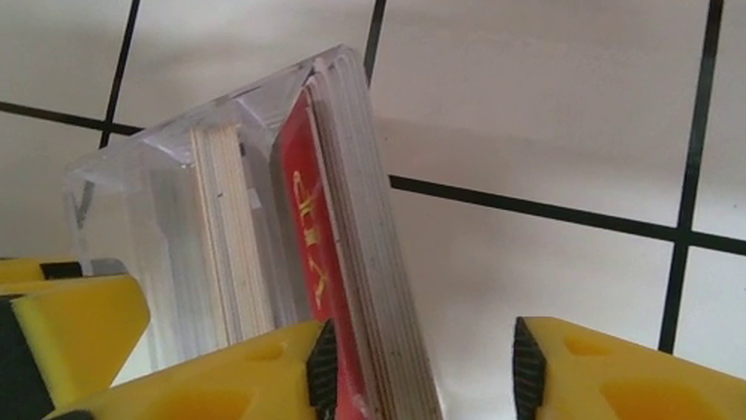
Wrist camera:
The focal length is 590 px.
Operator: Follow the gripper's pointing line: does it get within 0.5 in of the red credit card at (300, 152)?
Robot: Nope.
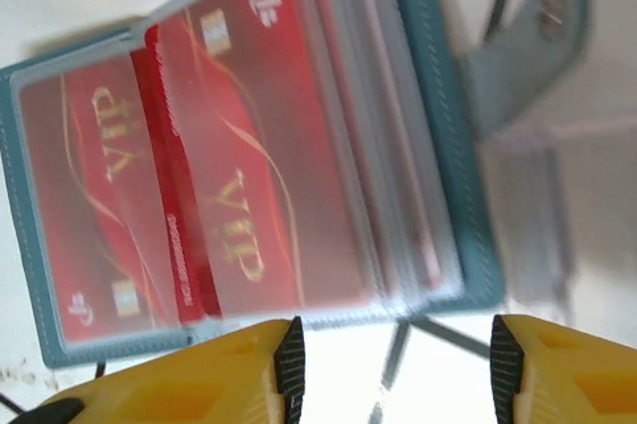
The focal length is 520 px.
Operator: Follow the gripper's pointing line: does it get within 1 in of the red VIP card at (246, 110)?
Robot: Nope.
